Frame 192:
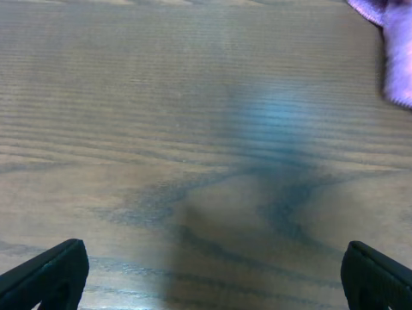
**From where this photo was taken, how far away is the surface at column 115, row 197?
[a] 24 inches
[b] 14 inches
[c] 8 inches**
[c] 8 inches

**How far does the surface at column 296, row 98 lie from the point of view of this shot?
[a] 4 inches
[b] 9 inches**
[b] 9 inches

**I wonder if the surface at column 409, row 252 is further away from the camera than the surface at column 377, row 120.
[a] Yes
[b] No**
[b] No

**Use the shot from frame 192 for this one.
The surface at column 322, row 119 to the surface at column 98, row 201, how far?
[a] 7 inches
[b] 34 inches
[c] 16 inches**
[a] 7 inches

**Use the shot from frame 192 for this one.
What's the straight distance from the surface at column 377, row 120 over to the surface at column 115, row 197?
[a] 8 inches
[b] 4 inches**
[a] 8 inches

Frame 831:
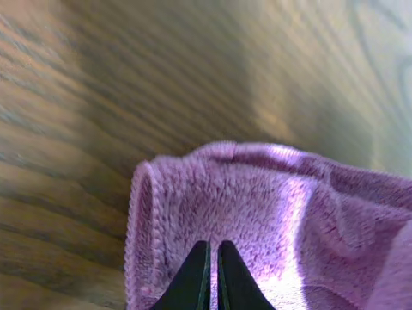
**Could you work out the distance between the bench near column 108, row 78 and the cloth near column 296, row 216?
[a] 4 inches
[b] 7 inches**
[a] 4 inches

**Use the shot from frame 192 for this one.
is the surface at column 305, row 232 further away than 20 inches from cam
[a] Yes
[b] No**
[b] No

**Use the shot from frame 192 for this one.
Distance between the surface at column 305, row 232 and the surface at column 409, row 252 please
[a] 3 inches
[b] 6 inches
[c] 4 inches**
[a] 3 inches

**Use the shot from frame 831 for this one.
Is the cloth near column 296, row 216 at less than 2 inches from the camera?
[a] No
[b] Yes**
[a] No

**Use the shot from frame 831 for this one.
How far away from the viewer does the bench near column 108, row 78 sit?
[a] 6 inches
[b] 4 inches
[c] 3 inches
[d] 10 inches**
[b] 4 inches

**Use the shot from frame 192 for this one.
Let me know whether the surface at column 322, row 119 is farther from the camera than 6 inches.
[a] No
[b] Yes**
[b] Yes

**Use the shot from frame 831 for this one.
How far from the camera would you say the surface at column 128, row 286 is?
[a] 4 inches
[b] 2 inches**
[a] 4 inches

